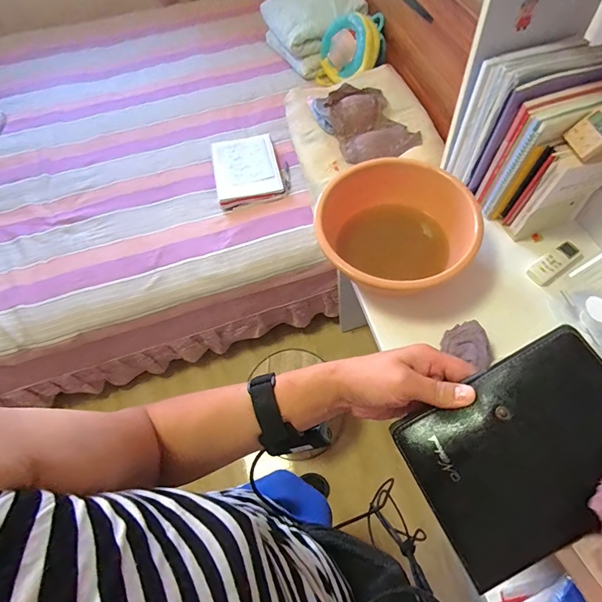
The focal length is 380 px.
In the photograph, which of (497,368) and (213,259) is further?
(213,259)

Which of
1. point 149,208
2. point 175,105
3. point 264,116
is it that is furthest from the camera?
point 175,105

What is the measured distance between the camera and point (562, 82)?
617mm

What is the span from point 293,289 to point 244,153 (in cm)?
51.6

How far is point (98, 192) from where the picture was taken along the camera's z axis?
1.431 m

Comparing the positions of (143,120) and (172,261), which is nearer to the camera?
(172,261)

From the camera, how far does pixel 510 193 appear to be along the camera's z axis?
756mm

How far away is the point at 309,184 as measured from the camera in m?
1.280

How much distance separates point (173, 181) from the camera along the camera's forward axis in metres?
1.423

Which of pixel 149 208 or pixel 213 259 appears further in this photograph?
pixel 149 208

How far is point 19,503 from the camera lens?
187 mm

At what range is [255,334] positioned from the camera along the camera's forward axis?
1442mm

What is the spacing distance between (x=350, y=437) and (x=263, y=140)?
110.5 cm

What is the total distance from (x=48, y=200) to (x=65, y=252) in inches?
12.73

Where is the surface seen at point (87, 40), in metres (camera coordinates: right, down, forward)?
(-1.045, -1.285, 1.953)

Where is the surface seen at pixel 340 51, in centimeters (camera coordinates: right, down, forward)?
(15.5, -94.0, 141.5)

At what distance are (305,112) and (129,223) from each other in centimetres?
69.6

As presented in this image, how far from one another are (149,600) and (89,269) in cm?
121.9

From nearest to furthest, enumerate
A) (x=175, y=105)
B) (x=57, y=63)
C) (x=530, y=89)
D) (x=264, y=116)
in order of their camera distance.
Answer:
(x=530, y=89)
(x=264, y=116)
(x=175, y=105)
(x=57, y=63)

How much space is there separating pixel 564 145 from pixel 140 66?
188.2cm

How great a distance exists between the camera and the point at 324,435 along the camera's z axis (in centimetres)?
40.1

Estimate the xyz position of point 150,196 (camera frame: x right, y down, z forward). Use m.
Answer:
(-0.531, -0.373, 1.395)

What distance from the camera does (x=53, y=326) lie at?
3.892ft
